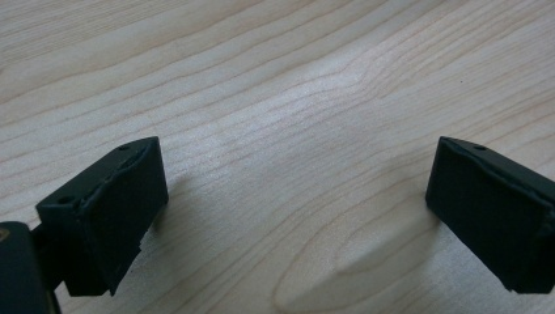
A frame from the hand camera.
The distance from the camera to the spot at pixel <457, 47> is 135 millimetres.
From the camera's viewpoint, the farther of the spot at pixel <440, 50> and the spot at pixel <412, 196> is the spot at pixel <440, 50>.
In the real scene, the spot at pixel <216, 147> and the spot at pixel <53, 35> are separated by 98 millimetres, point to point.
Along the camera's viewing axis, the spot at pixel <216, 147> is 112 millimetres out.
The range from the camera to the spot at pixel <469, 198> is 74 millimetres.
The distance from the camera to the spot at pixel <427, 67> is 130 millimetres.
The Euclidean distance from the spot at pixel <427, 67> to the spot at pixel <440, 50> measures 13 millimetres.
